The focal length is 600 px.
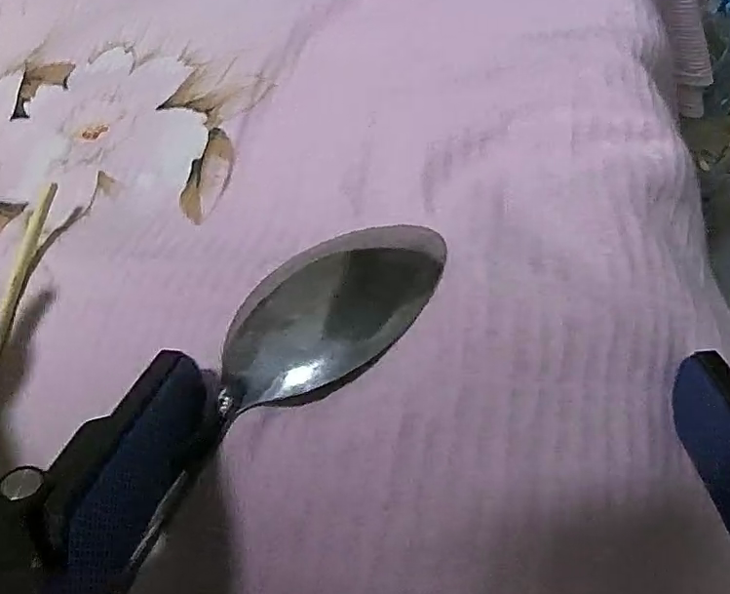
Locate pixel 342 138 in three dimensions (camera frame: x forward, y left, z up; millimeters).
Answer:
(158, 6, 43)

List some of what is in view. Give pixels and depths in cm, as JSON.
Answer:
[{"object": "metal spoon", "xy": [345, 312], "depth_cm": 12.6}]

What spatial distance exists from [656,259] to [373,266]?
6.1 centimetres

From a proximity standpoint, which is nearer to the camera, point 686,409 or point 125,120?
point 686,409

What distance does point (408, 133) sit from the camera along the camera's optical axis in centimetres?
15.2

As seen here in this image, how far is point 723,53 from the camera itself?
2.608 feet

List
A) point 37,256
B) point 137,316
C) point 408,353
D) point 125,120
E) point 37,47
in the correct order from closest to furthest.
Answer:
point 408,353 < point 137,316 < point 37,256 < point 125,120 < point 37,47

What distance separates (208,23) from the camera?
0.688 ft

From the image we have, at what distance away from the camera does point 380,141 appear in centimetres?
15.4

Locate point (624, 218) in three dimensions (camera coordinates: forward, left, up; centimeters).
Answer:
(12.2, -5.7, 1.6)

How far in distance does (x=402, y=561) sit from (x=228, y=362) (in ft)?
0.18

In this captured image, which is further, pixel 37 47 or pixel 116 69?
pixel 37 47

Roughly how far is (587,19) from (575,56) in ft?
0.06

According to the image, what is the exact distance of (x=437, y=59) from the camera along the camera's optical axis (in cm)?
16.4

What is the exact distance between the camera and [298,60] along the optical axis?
182 millimetres

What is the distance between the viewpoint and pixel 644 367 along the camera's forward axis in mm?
107

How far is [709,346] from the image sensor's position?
0.11 m
